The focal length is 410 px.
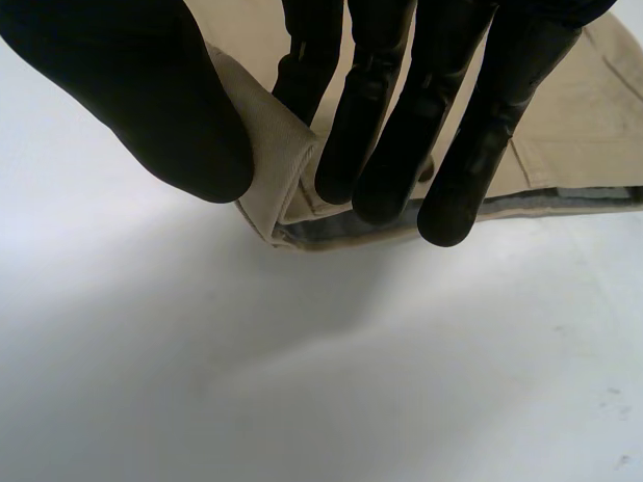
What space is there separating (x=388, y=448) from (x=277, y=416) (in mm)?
51

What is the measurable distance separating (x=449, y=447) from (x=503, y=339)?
0.210 feet

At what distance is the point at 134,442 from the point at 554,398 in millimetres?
201

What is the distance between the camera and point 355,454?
174 mm

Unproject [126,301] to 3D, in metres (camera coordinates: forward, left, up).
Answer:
(0.167, 0.080, -0.025)

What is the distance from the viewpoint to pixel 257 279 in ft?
0.61

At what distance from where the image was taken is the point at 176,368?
0.16 m

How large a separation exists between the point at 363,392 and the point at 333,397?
0.01m

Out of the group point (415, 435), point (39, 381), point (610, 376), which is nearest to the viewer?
point (39, 381)

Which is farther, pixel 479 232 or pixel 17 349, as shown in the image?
pixel 479 232

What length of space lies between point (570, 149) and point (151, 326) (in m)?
0.29

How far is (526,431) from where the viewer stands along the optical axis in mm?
202

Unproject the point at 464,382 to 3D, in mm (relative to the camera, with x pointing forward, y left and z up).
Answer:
(201, -70, -69)

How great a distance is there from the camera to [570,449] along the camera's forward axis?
20.6cm

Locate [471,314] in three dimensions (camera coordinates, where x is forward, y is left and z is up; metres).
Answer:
(0.217, -0.079, -0.039)

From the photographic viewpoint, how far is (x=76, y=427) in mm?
148

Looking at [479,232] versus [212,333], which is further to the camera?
[479,232]

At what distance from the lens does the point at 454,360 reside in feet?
0.67

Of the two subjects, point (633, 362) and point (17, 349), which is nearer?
point (17, 349)

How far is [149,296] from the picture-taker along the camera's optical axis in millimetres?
170

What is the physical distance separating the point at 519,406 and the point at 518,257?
0.08 meters

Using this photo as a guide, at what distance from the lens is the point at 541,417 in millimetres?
208

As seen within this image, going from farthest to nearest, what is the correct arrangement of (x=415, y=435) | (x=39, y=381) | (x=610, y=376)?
(x=610, y=376)
(x=415, y=435)
(x=39, y=381)
